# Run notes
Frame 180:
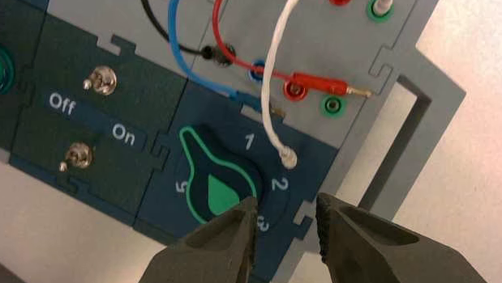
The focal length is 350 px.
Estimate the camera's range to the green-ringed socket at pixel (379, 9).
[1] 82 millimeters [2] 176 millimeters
[2] 176 millimeters
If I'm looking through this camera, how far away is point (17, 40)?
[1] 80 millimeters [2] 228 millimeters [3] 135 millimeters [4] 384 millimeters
[2] 228 millimeters
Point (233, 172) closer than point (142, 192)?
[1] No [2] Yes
[2] Yes
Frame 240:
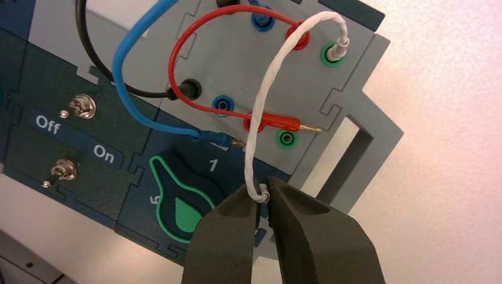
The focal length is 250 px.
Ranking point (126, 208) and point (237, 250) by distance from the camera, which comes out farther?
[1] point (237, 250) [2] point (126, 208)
[2] point (126, 208)
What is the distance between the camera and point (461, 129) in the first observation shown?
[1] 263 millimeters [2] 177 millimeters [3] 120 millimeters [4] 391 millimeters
[1] 263 millimeters
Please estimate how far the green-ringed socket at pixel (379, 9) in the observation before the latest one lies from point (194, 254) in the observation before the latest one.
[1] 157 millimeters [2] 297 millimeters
[1] 157 millimeters
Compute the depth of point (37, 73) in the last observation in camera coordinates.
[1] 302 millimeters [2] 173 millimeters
[2] 173 millimeters
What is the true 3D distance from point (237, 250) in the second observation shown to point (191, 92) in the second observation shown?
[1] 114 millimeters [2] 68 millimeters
[1] 114 millimeters
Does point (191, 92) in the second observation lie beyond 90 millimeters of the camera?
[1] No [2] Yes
[2] Yes
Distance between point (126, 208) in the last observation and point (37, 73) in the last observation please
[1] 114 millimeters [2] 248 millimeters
[1] 114 millimeters
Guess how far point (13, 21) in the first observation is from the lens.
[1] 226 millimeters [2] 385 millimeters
[1] 226 millimeters
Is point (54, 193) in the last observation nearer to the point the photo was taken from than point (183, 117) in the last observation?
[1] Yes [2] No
[2] No
